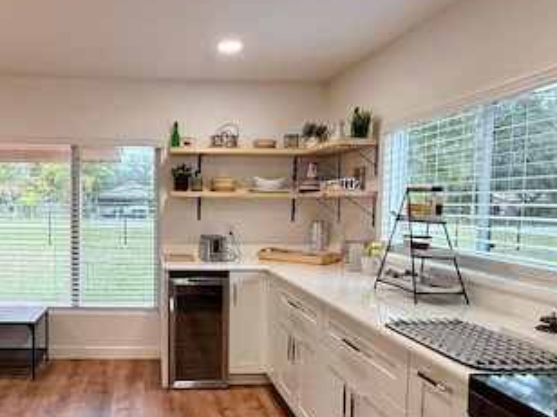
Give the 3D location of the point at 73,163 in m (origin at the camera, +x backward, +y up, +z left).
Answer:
(-4.05, 0.40, 1.81)

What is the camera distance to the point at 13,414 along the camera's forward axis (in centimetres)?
286

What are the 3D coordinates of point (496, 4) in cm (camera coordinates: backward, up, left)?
(-256, 92, -93)

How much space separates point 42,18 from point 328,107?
8.39 feet

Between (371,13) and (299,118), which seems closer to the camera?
(371,13)

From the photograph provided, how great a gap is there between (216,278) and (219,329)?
387 mm

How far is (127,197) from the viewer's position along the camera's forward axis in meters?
4.20

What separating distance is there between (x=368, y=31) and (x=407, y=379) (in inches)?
87.8

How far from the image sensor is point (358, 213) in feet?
13.0

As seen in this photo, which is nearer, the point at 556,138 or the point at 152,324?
the point at 556,138

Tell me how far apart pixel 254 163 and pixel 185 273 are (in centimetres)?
133

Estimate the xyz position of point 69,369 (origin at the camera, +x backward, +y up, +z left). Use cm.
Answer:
(-378, -135, 176)

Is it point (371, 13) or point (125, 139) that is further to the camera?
point (125, 139)

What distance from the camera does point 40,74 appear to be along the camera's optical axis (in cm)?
385

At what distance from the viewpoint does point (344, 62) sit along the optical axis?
3948 millimetres

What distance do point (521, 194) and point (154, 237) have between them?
2838 millimetres

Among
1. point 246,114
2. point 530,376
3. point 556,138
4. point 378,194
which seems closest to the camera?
point 530,376

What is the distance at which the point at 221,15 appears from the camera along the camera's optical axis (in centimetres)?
283

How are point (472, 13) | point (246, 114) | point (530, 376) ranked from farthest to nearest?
point (246, 114) > point (472, 13) > point (530, 376)

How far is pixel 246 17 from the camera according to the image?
9.48 feet

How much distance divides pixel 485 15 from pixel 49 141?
3185mm

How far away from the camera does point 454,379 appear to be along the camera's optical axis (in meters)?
1.56

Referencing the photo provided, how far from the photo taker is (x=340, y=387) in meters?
2.36
